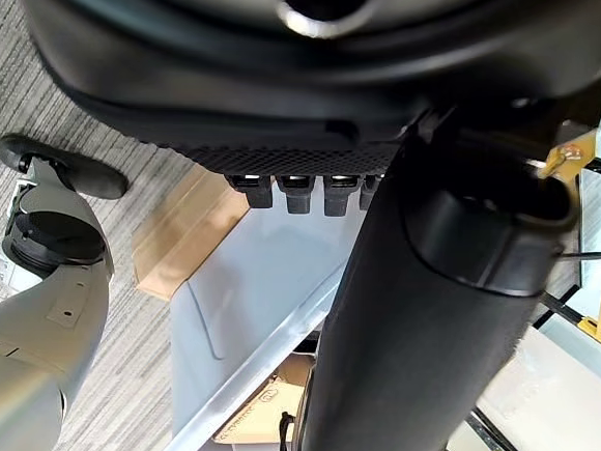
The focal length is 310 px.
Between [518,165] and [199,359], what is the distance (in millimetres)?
452

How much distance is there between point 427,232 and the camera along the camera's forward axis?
0.05 meters

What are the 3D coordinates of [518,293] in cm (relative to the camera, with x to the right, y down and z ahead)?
(3.5, 1.1, 4.8)

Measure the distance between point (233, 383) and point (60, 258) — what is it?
21.6cm

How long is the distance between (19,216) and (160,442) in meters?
1.01

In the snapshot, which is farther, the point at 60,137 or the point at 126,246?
the point at 126,246

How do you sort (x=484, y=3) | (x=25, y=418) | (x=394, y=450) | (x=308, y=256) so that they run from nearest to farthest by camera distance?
(x=484, y=3) < (x=394, y=450) < (x=25, y=418) < (x=308, y=256)

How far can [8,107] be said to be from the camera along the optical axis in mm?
534

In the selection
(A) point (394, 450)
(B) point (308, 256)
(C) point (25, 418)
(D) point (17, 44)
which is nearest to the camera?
(A) point (394, 450)

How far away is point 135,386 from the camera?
87.6 cm

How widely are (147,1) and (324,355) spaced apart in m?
0.07

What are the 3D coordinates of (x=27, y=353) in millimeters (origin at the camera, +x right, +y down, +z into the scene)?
(-179, 84, 212)

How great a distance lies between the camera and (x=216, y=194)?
0.55m

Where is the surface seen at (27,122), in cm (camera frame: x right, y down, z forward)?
(-44.9, -16.8, 55.0)

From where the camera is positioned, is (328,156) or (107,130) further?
(107,130)

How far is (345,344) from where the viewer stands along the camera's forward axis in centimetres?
6.4

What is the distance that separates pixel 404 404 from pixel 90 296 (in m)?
0.32

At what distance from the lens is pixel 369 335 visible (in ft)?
0.19

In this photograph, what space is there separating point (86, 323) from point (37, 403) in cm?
8.5

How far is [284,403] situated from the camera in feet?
1.54

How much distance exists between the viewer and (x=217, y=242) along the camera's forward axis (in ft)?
1.85

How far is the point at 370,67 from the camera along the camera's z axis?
0.05m
